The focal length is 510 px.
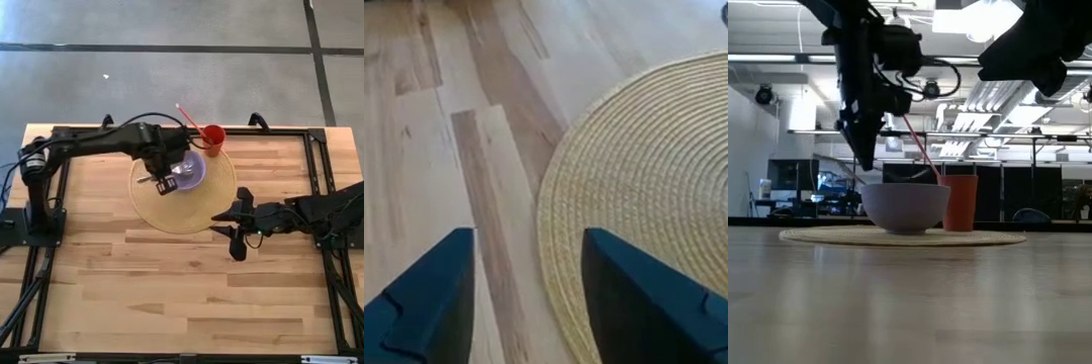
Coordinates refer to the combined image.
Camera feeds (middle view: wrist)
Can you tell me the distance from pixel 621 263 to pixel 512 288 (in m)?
0.219

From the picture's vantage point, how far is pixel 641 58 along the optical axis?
0.440m

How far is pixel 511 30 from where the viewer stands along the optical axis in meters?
0.476

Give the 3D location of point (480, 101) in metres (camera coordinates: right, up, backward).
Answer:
(-0.055, 0.066, -0.410)

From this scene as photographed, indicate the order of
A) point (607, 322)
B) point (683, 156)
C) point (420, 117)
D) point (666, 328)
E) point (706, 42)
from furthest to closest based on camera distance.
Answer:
point (706, 42), point (420, 117), point (683, 156), point (607, 322), point (666, 328)

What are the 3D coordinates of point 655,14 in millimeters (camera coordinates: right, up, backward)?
(102, 157, -483)

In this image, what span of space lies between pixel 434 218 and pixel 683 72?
236 millimetres

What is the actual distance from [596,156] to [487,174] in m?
0.079

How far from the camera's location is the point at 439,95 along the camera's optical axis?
41.6cm

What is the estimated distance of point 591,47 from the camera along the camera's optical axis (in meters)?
0.453

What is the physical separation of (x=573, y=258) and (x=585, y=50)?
0.214 metres

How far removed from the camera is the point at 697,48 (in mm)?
445

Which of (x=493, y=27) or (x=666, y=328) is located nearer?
(x=666, y=328)

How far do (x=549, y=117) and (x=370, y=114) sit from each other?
148 millimetres

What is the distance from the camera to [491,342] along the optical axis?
0.278 meters

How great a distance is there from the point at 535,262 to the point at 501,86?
0.172m

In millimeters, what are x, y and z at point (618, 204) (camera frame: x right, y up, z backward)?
(46, -14, -338)

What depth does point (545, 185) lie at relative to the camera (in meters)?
0.349

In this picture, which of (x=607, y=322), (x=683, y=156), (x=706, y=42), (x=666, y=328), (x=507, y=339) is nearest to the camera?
(x=666, y=328)

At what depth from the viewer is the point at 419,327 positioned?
63 millimetres

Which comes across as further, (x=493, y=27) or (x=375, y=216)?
(x=493, y=27)

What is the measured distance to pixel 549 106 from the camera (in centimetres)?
40.3

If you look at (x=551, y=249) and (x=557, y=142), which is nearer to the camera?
(x=551, y=249)
